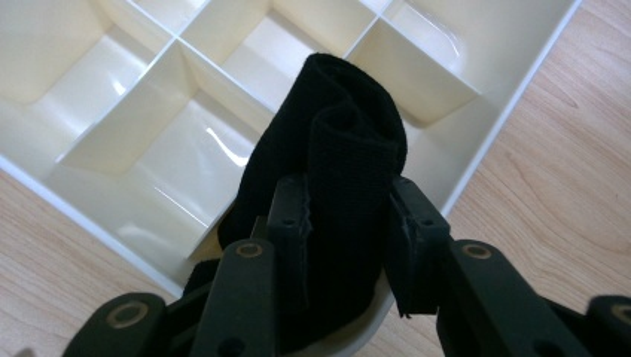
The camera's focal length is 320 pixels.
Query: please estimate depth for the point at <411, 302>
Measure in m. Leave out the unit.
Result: 0.075
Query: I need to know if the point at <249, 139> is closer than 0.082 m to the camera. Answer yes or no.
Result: No
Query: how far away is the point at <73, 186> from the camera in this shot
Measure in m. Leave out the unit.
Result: 0.105
